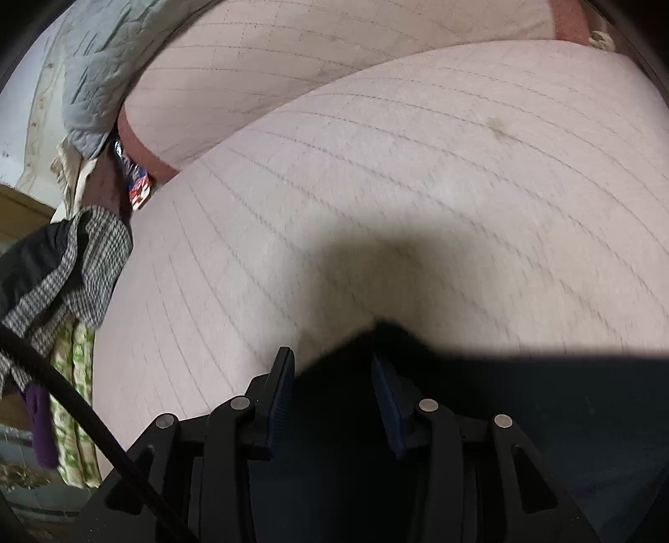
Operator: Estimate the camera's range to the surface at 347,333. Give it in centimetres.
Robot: 12 centimetres
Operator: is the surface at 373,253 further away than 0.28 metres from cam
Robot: no
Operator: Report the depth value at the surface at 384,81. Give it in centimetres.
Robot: 17 centimetres
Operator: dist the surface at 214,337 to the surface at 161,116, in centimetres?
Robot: 34 centimetres
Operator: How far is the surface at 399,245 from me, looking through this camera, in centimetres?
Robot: 12 centimetres
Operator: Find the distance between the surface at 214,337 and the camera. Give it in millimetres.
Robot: 170 millimetres
